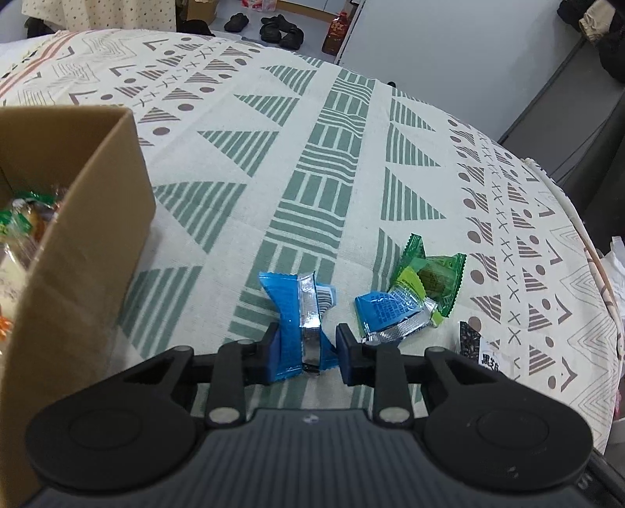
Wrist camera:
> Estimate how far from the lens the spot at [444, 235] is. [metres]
0.246 metres
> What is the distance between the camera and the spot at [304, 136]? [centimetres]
26.6 centimetres
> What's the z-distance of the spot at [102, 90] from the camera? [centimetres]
24.4 centimetres
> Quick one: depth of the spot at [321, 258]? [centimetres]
20.2 centimetres
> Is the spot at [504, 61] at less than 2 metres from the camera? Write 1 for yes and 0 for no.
1
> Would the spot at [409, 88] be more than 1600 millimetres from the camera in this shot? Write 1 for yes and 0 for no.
0
